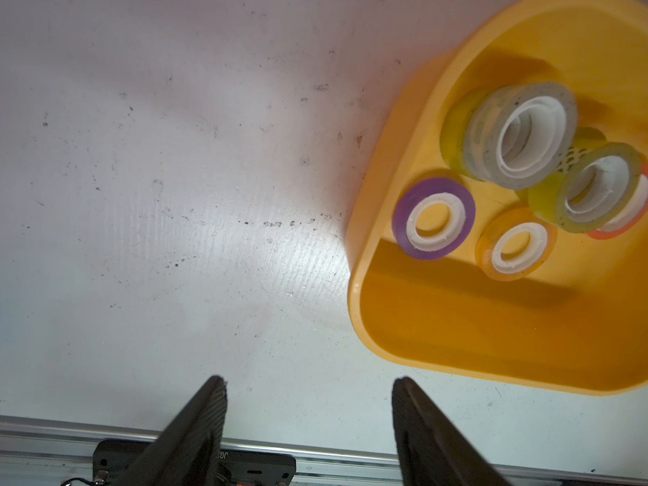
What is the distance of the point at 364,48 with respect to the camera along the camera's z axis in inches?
5.70

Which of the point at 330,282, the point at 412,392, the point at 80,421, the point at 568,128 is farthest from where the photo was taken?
the point at 80,421

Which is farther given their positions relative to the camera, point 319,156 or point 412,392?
point 319,156

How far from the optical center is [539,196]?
16.7cm

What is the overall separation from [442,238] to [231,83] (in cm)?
16.1

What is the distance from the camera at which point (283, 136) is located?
157 millimetres

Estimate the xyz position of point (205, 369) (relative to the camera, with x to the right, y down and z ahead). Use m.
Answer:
(-0.102, 0.101, 0.228)

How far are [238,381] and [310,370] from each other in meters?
0.065

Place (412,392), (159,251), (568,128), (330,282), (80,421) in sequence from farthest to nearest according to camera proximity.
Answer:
1. (80,421)
2. (330,282)
3. (159,251)
4. (568,128)
5. (412,392)

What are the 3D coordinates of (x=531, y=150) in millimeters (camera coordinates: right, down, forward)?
(108, -46, 150)

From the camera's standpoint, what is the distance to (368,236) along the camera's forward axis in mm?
121

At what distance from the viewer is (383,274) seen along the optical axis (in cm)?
20.5

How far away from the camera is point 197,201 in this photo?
0.165 m

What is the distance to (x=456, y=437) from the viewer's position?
0.229 feet

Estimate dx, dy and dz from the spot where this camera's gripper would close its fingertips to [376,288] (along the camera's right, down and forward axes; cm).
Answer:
(4.3, -2.0, 10.0)

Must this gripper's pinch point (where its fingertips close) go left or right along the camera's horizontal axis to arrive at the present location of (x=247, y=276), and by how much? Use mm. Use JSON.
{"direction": "left", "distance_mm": 50}

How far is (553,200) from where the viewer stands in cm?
16.0

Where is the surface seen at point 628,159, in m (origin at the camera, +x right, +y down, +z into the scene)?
(0.160, -0.042, 0.154)

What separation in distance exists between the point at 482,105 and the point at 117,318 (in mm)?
269

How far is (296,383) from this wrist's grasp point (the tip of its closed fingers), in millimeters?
174

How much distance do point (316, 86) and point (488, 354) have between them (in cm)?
19.2

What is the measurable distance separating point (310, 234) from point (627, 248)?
9.82 inches

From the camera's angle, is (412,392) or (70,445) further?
(70,445)

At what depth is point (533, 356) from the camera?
0.204 metres

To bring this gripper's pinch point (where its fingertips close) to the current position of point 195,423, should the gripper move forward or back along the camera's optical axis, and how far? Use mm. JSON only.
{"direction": "back", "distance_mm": 25}

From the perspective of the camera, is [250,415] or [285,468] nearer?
[250,415]

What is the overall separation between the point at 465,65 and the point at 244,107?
0.349ft
